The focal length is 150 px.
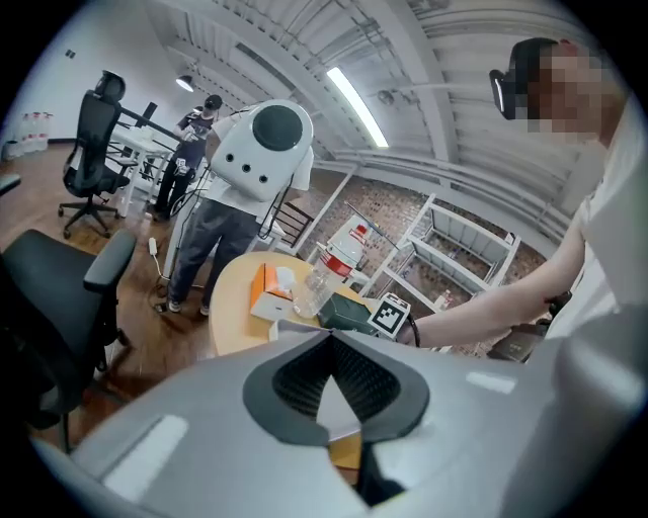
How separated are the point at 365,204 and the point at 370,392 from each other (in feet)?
9.815

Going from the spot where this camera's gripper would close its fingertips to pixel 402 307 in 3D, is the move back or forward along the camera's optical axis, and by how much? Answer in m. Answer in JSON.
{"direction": "forward", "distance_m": 0.176}

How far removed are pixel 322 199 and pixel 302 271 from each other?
9.964 feet

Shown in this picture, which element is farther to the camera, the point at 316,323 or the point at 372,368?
the point at 316,323

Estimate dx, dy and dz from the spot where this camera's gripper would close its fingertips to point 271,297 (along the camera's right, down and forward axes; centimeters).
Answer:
(-13.4, 4.3, 22.6)

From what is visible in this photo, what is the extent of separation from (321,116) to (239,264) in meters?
3.618

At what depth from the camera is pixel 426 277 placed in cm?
171.7

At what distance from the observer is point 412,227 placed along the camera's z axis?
146.4cm

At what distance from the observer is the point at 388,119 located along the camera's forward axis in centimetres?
178.0

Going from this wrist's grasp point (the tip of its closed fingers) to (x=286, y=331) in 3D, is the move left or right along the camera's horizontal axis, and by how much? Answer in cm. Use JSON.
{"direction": "left", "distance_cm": 10.6}

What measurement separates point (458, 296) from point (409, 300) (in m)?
0.595

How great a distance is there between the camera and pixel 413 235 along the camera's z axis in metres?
2.001

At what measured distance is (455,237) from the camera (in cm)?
152.6

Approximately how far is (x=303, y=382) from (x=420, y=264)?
2138 mm

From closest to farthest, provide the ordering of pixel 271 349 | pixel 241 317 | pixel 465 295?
pixel 271 349 → pixel 241 317 → pixel 465 295

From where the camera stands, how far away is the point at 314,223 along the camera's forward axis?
338.2cm

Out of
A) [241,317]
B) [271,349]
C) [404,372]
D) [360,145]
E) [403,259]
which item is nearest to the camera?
[404,372]

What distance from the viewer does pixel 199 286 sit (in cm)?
109.0

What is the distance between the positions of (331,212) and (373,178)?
1.127 metres

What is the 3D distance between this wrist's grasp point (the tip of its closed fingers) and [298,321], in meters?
0.361

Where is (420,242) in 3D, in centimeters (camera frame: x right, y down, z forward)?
(95.8, -14.4, 140.4)

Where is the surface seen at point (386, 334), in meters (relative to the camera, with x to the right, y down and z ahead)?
(0.119, 0.156, 0.273)

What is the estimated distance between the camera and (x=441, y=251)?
1.684 metres

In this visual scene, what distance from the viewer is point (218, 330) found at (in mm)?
240

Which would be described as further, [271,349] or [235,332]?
[235,332]

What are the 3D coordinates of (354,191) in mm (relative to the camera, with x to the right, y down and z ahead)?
(601, -1365, 3036)

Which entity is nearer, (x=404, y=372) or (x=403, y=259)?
(x=404, y=372)
